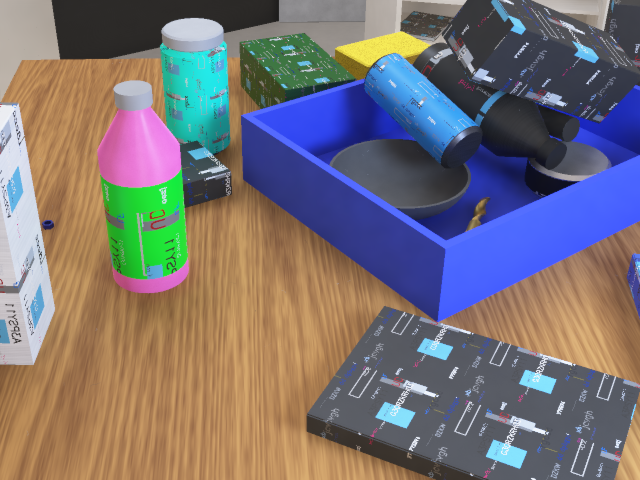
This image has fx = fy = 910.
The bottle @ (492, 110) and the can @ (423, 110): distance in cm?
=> Looks like 7.7 cm.
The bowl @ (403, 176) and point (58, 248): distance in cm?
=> Looks like 35.8 cm.
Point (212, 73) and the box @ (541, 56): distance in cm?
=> Looks like 33.5 cm.
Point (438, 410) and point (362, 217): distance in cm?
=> Looks like 21.5 cm.
